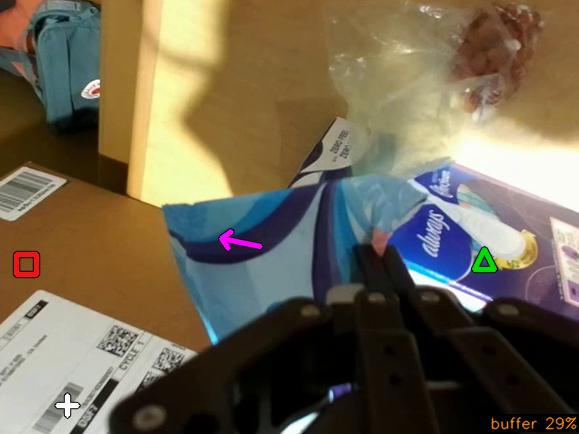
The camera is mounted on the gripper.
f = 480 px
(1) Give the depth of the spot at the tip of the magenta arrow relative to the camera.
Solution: ~18.2 centimetres
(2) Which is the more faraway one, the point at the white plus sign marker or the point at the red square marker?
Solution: The point at the red square marker
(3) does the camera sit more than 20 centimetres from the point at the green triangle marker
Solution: Yes
